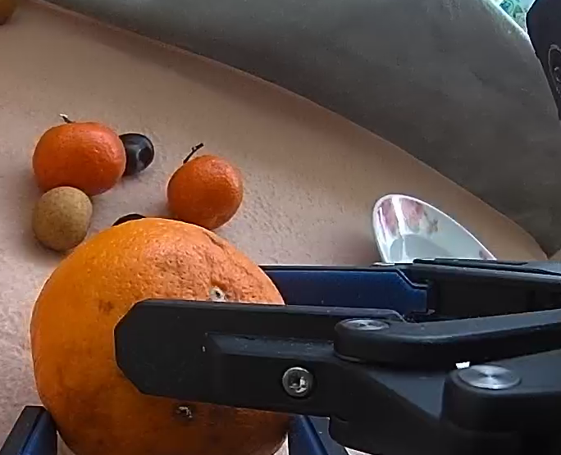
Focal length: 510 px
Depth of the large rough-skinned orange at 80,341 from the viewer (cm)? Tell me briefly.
Somewhere near 10.0 cm.

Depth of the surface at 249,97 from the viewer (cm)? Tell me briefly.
Somewhere near 39.2 cm.

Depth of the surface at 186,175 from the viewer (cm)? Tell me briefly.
Somewhere near 22.9 cm.

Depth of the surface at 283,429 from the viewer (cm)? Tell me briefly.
Somewhere near 11.3 cm.

